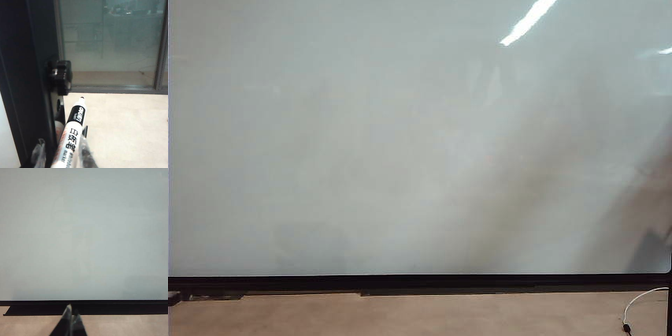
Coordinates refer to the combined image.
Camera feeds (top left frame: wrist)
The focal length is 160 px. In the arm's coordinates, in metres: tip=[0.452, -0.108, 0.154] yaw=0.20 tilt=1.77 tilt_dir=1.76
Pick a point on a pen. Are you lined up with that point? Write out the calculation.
Pen: at (74, 129)
Going straight down, the gripper lands at: (62, 155)
Gap right in the picture ≈ 0.006 m
Gap up in the picture ≈ 0.026 m
Picture right, in the arm's axes = (cos(yaw), sin(yaw)) = (cos(0.20), sin(0.20)) = (0.980, 0.199)
Picture up, in the arm's axes = (-sin(yaw), cos(yaw)) = (-0.199, 0.980)
Move = gap right × picture right + gap up × picture up = 0.006 × (0.980, 0.199) + 0.026 × (-0.199, 0.980) = (0.001, 0.027) m
New position = tip + move = (0.452, -0.108) + (0.001, 0.027) = (0.453, -0.081) m
Distance to move = √(0.001² + 0.027²) = 0.027 m
Lined up (within 0.02 m)? 0.027 ≥ 0.02, so no
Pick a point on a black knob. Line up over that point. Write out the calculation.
Black knob: at (59, 76)
Going straight down, the gripper lands at: (62, 155)
Gap right in the picture ≈ 0.000 m
Gap up in the picture ≈ 0.010 m
Picture right, in the arm's axes = (cos(yaw), sin(yaw)) = (cos(0.20), sin(0.20)) = (0.980, 0.199)
Picture up, in the arm's axes = (-sin(yaw), cos(yaw)) = (-0.199, 0.980)
Move = gap right × picture right + gap up × picture up = 0.000 × (0.980, 0.199) + 0.010 × (-0.199, 0.980) = (-0.002, 0.010) m
New position = tip + move = (0.452, -0.108) + (-0.002, 0.010) = (0.450, -0.098) m
Distance to move = √((-0.002)² + 0.010²) = 0.010 m
Lined up before moving (within 0.02 m)? 0.010 < 0.02, so yes
